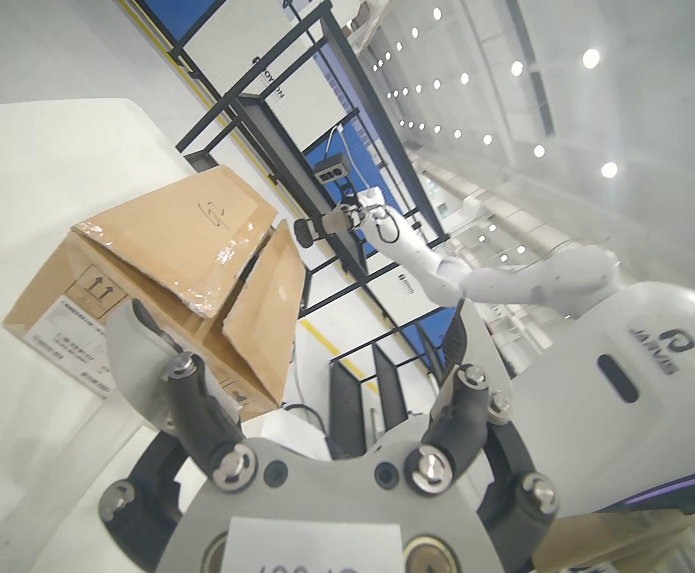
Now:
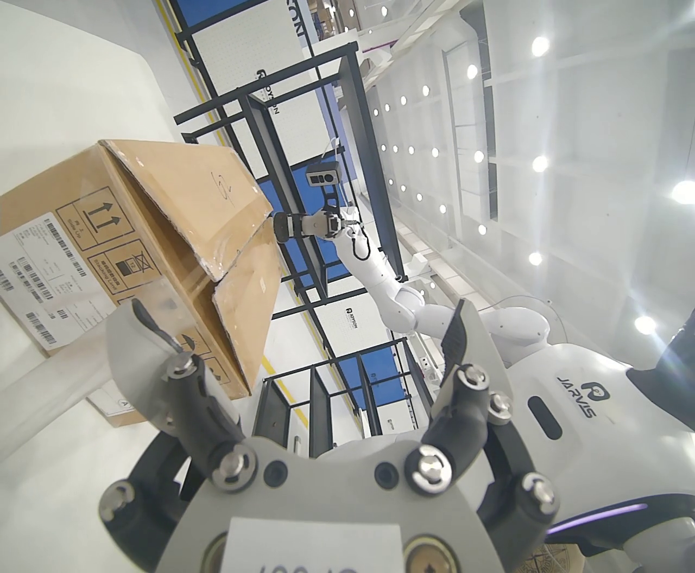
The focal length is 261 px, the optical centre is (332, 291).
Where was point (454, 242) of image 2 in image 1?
[509, 173]
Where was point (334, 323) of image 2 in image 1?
[390, 292]
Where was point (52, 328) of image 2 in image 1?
[103, 380]
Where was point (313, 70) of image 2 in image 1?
[304, 36]
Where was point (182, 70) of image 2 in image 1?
[183, 85]
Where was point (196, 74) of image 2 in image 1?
[197, 84]
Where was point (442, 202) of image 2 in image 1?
[485, 131]
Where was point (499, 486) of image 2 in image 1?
on the gripper
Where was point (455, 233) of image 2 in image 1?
[508, 163]
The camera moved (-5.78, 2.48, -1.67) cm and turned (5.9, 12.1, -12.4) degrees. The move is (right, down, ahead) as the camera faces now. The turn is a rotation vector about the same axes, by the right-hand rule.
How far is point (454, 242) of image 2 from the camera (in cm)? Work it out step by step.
Same point in image 1: (509, 173)
Lens distortion: too large to triangulate
Depth by eye ≈ 604.2 cm
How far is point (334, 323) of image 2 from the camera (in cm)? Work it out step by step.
Same point in image 1: (390, 292)
Lens distortion: small
With the camera's turn undone = (390, 292) rotated by (-5.9, -12.1, 12.4) degrees = (330, 325)
Shift in x = 330 − 334 = -4 px, too small to triangulate
Depth by eye ≈ 388.0 cm
